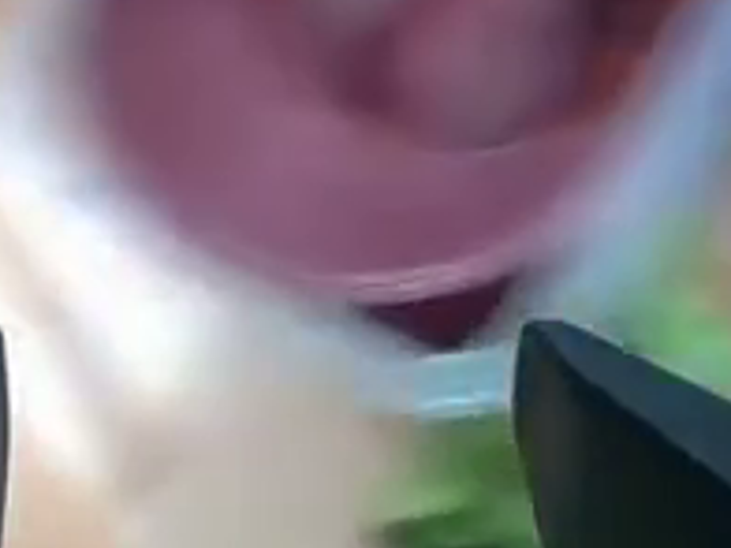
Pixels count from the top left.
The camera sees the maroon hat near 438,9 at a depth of 0.36 m.
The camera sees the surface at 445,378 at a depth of 0.28 m.
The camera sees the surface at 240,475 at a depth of 0.43 m.
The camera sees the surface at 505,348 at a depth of 0.28 m.
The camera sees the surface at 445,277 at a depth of 0.28 m.
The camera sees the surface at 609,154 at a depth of 0.29 m.
